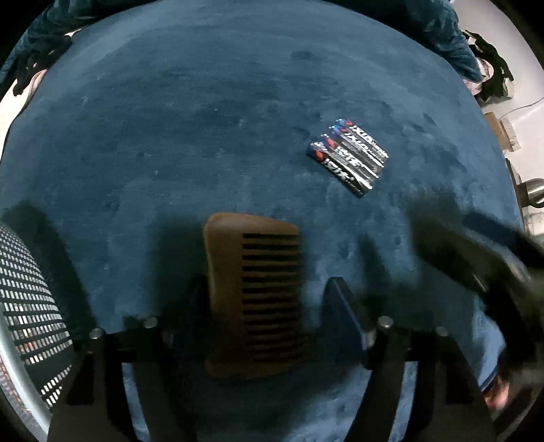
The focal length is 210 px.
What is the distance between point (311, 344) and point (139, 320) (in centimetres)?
8.8

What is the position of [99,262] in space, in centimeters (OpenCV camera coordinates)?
(-9.3, 2.2, 8.3)

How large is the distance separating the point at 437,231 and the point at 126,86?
0.270 metres

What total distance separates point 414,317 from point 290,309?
0.288ft

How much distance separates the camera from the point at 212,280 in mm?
87

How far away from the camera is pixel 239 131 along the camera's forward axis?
115 millimetres

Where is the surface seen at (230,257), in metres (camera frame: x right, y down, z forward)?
(-0.018, 0.016, 0.090)

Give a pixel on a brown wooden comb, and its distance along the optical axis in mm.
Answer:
(253, 296), 88 mm

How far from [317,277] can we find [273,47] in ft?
0.651

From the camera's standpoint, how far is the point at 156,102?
112mm

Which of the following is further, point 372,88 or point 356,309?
point 372,88

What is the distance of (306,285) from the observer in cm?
9.9

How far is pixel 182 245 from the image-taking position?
0.095m

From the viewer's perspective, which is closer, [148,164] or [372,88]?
[148,164]

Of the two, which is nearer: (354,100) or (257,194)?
(257,194)

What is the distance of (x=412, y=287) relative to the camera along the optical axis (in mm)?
108

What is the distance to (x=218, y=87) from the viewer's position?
0.122 metres

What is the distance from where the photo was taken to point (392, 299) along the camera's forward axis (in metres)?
0.104

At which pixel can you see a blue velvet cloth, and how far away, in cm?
[204, 136], 11.0 cm
